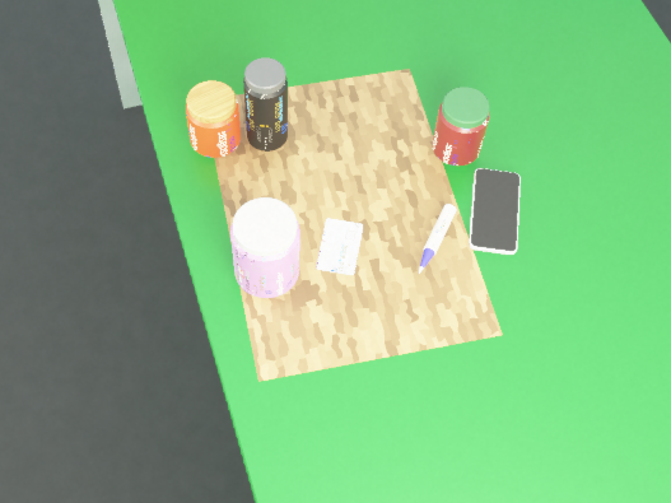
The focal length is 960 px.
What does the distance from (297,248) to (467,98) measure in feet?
1.13

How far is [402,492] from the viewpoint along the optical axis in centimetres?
118.1

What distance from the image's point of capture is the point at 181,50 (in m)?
1.54

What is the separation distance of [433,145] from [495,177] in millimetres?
104

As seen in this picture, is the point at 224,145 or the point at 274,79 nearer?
the point at 274,79

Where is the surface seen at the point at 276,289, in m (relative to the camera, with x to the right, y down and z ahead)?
(-0.079, 0.051, 1.289)

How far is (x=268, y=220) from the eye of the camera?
1227mm

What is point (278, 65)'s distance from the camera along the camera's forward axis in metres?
1.33

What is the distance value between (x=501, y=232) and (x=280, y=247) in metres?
0.35

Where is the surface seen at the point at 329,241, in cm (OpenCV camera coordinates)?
(-0.9, -1.5, 136.0)

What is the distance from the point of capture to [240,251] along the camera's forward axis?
1.22m

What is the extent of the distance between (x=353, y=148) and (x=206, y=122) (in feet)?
0.76

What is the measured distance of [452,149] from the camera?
140.0 centimetres

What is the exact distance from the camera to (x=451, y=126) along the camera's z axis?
4.477 feet

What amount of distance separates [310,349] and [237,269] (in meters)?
0.14

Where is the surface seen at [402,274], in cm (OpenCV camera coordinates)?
(9.4, 3.2, 133.8)

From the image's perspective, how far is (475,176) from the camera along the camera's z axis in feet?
4.66

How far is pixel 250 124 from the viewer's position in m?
1.39

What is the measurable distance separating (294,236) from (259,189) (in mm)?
202
